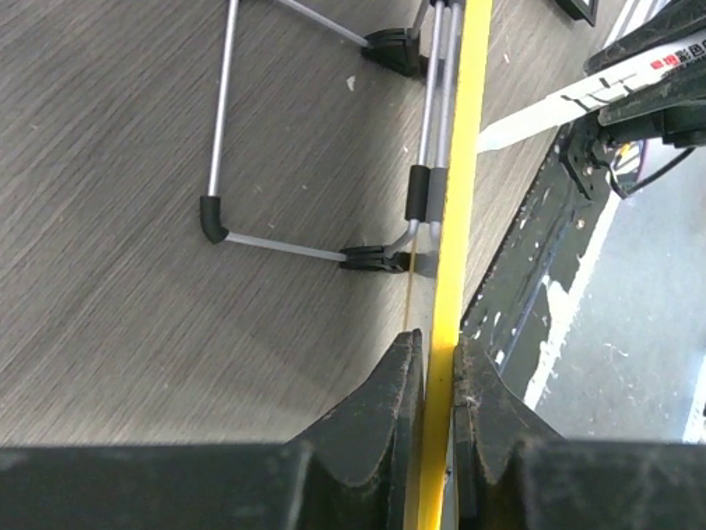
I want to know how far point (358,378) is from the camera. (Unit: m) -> 0.409 m
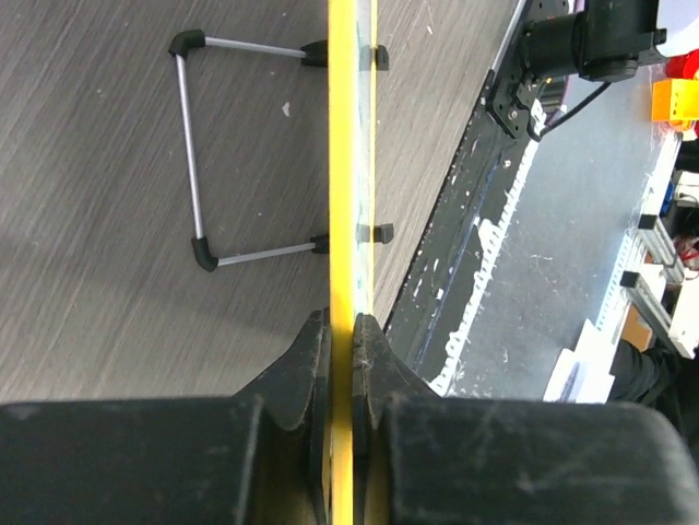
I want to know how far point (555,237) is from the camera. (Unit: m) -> 0.656 m
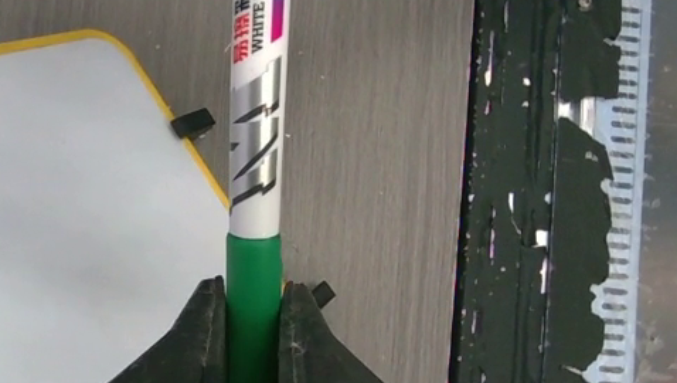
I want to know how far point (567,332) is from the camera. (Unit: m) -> 0.453 m
